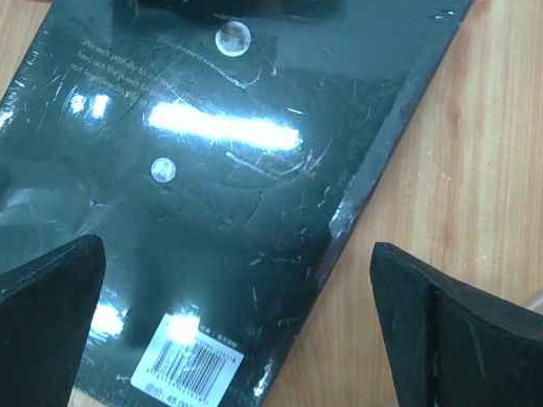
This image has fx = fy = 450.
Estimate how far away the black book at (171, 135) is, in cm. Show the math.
Physical size: about 14.8 cm
Edges: (24, 59), (352, 229)
Size in pixels = sqrt((352 - 24)^2 + (229 - 59)^2) = 369 px
Distance from the camera = focal length * physical size / size in pixels = 450 * 14.8 / 369 = 18.0 cm
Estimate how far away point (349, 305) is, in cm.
19.8
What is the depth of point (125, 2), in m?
0.181
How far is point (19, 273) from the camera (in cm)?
10.8
